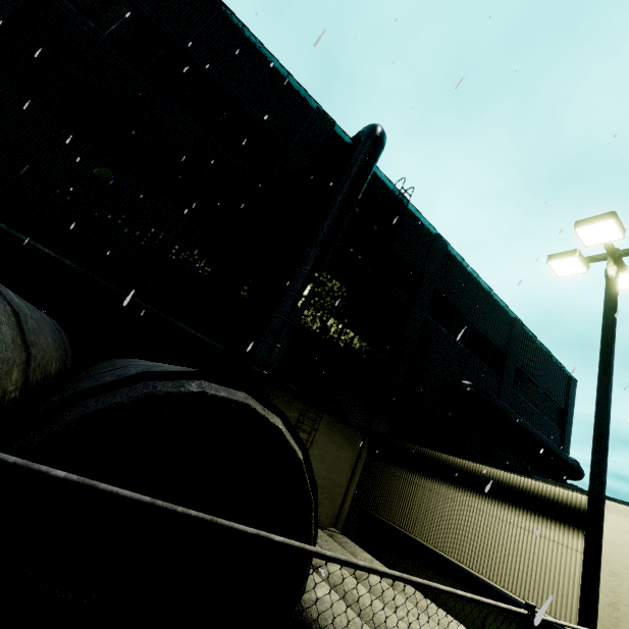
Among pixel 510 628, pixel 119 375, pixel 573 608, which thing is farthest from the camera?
pixel 510 628

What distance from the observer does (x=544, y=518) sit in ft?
24.1

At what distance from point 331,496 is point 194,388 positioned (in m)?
11.4

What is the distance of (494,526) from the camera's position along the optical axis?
315 inches

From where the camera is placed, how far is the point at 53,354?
151 inches

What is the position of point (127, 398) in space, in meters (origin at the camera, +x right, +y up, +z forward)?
(-0.98, -0.44, 1.74)

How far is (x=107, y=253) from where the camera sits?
7.88 metres

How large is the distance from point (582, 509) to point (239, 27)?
17.1m

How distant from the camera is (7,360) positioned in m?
2.00

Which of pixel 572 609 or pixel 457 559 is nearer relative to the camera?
pixel 572 609

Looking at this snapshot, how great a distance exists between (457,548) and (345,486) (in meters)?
4.35

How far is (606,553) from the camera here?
6216 mm

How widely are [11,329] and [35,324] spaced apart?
1.12 meters

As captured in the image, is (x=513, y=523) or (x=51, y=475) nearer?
(x=51, y=475)

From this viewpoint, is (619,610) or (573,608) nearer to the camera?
(619,610)

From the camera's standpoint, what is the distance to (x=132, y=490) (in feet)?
16.0

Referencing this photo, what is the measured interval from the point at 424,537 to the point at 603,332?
698 cm

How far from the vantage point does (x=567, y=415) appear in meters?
21.7

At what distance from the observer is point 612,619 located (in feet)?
18.9

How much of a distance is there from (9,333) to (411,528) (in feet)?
35.2

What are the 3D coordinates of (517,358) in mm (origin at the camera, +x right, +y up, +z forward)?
(11880, -2549, 18942)

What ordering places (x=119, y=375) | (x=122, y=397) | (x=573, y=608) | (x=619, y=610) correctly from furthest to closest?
(x=573, y=608) > (x=619, y=610) > (x=119, y=375) > (x=122, y=397)

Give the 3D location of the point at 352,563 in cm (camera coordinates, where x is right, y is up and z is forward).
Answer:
(25, -161, 213)
